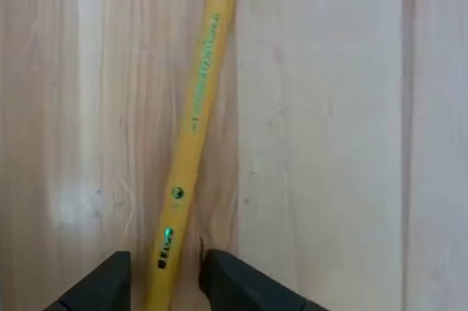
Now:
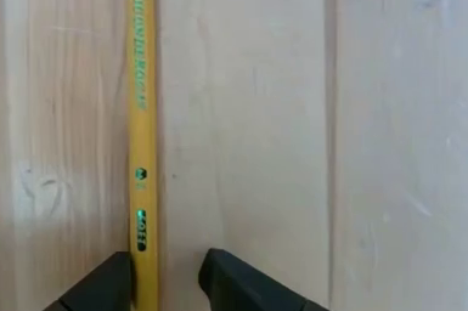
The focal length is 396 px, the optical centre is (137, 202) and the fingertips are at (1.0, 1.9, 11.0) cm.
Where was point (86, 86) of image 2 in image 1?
[159, 108]
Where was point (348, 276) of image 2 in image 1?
[420, 310]
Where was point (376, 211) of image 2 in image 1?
[450, 241]
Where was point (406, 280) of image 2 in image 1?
out of view
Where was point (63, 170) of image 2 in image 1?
[133, 192]
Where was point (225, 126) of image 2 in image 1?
[298, 150]
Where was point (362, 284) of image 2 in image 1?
out of view
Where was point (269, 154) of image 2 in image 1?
[342, 181]
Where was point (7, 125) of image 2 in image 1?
[78, 146]
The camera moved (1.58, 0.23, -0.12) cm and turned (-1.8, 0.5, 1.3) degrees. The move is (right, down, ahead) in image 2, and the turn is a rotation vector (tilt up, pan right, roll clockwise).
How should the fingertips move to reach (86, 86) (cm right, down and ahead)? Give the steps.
Same point in image 1: (159, 108)
Lens distortion: small
With the camera's turn undone = (159, 108) rotated by (1.8, -0.5, -1.3) degrees = (153, 94)
Parallax in x = 153 - 86 = 67 px
Pixels from centre = 153 - 137 = 16 px
Depth = (focal length * move right - pixels from centre * move ahead) / parallax = (396 * 1.58 - 16 * (-0.12)) / 67 = (625.68 - (-1.92)) / 67 = 627.6 / 67 = 9.4 cm
Right of the camera = (x - centre x) * depth / focal length = (86 - 137) * 9.4 / 396 = -1.2 cm
Down from the camera = (y - centre y) * depth / focal length = (86 - 202) * 9.4 / 396 = -2.8 cm
Offset = (right, down, depth) - fingertips = (-1.2, -2.8, 9.4) - (1.0, 1.9, 11.0) = (-2.2, -4.7, -1.6) cm
Would the fingertips close on that exact spot? no
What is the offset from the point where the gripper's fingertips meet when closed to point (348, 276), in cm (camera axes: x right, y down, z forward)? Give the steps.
Same point in image 1: (420, 310)
Lens distortion: small
With the camera's turn undone = (420, 310) rotated by (1.8, -0.5, -1.3) degrees = (415, 290)
Parallax in x = 415 - 348 = 67 px
Pixels from centre = 415 - 137 = 278 px
Depth = (focal length * move right - pixels from centre * move ahead) / parallax = (396 * 1.58 - 278 * (-0.12)) / 67 = (625.68 - (-33.36)) / 67 = 659.04 / 67 = 9.8 cm
Right of the camera = (x - centre x) * depth / focal length = (348 - 137) * 9.8 / 396 = 5.2 cm
Down from the camera = (y - centre y) * depth / focal length = (276 - 202) * 9.8 / 396 = 1.8 cm
Offset = (right, down, depth) - fingertips = (5.2, 1.8, 9.8) - (1.0, 1.9, 11.0) = (4.2, -0.1, -1.2) cm
Would the fingertips close on that exact spot? maybe
